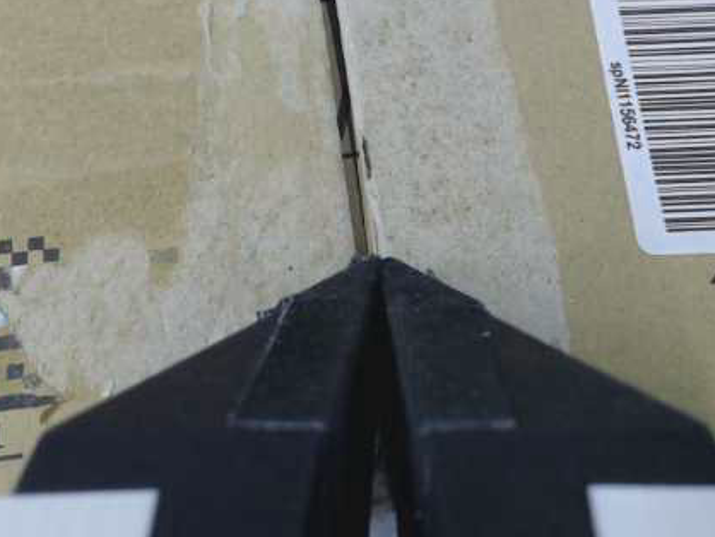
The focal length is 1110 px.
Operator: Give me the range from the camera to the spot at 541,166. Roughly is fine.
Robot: Approximately 0.17 meters.
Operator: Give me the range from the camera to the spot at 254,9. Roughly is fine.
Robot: Approximately 0.19 meters.
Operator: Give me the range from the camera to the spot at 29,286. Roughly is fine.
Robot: Approximately 0.17 meters.
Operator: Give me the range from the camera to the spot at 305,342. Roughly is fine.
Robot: Approximately 0.12 meters.
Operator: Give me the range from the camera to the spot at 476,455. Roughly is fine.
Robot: Approximately 0.09 meters.
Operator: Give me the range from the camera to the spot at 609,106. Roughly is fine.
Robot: Approximately 0.18 meters.
